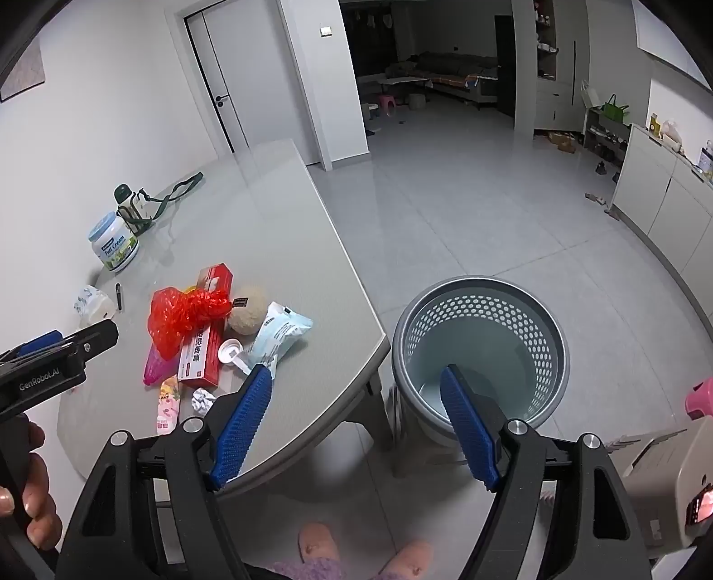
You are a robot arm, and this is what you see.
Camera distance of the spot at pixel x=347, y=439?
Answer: 94.1 cm.
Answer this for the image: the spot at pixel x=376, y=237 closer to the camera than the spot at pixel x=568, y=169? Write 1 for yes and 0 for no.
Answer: 1
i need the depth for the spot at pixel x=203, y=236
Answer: 62.8 cm.
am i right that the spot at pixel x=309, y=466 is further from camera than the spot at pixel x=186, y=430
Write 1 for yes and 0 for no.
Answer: 1
